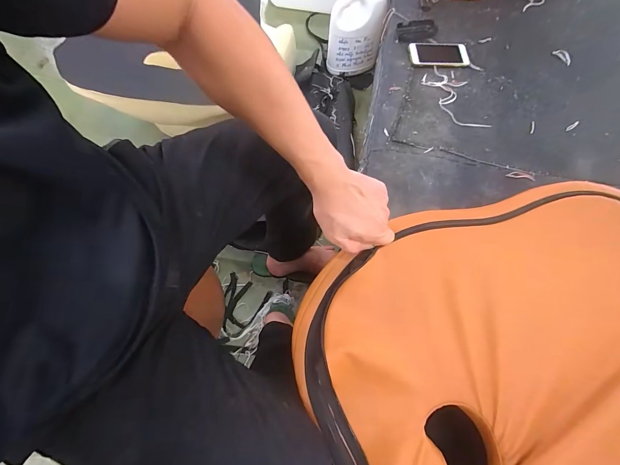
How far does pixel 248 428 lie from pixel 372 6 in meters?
1.18

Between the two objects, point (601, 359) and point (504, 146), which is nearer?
point (601, 359)

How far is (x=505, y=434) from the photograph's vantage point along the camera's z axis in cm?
35.8

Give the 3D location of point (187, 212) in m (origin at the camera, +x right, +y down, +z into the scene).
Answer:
(-0.185, -0.030, 0.438)

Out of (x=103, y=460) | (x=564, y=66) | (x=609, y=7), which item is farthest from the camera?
(x=609, y=7)

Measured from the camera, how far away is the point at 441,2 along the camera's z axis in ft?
2.81

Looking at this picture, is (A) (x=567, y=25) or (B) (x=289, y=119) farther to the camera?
(A) (x=567, y=25)

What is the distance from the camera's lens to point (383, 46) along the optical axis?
2.799ft

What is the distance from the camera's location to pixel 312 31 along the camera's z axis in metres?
1.25

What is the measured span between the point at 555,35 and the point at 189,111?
3.372 ft

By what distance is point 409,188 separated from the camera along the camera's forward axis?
65.8cm

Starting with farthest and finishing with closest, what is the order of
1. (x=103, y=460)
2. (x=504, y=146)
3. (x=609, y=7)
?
(x=609, y=7) → (x=504, y=146) → (x=103, y=460)

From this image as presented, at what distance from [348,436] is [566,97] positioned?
91.6cm

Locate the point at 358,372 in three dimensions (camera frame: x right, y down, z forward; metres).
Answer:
(0.063, 0.181, 0.376)

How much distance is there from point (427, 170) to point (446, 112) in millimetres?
185

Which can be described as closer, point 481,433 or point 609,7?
point 481,433

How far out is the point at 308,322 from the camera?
1.378ft

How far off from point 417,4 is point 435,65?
0.787 feet

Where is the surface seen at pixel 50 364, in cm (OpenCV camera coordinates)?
(-19.3, 9.8, 21.7)

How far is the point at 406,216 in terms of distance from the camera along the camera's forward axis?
0.45 m

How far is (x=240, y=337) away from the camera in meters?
0.82

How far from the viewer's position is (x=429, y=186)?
662 mm

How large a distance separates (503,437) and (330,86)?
3.703ft
